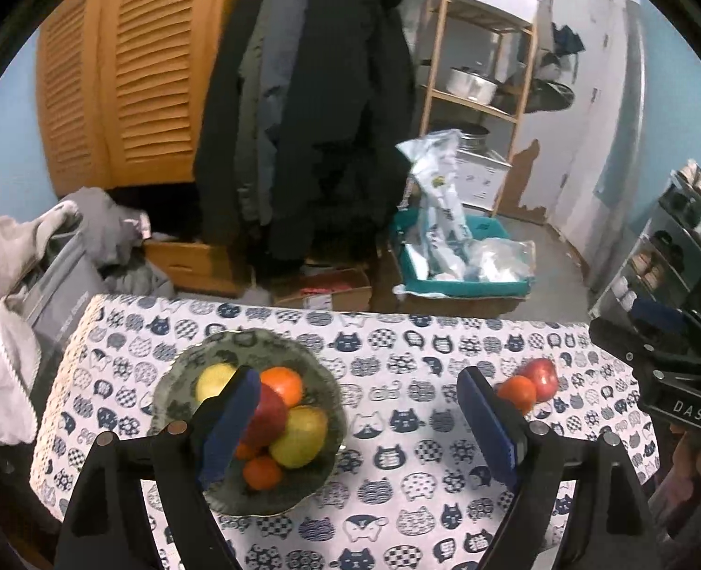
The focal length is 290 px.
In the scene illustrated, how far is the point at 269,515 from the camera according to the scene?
0.206m

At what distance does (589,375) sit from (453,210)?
1.708 feet

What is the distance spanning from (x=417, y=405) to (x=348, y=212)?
0.468 meters

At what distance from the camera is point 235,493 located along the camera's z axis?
25.3cm

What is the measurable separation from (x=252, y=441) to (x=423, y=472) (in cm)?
19.8

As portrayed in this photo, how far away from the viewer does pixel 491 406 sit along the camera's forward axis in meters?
0.080

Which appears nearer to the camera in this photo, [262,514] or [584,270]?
[262,514]

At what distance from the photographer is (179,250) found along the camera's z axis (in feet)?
2.525

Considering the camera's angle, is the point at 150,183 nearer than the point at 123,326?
No

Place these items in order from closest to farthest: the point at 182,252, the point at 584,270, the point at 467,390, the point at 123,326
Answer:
the point at 467,390, the point at 123,326, the point at 182,252, the point at 584,270

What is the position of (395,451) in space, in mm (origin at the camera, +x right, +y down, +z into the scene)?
(53, 200, 299)

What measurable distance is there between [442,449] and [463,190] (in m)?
0.707

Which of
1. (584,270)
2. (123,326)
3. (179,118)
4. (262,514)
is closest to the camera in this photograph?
(262,514)

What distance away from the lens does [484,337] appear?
1.448 feet

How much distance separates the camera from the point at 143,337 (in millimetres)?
369

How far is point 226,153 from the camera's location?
504 mm

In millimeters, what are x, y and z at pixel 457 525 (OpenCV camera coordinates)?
(124, 282, 229)

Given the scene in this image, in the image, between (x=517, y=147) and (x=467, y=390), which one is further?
(x=517, y=147)

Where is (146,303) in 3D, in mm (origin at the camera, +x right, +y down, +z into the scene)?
(-352, 30, 400)

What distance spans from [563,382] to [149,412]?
69.1cm

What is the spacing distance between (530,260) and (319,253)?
637 millimetres

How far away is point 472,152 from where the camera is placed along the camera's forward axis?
789 mm

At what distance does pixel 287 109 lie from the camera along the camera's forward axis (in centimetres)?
43.8
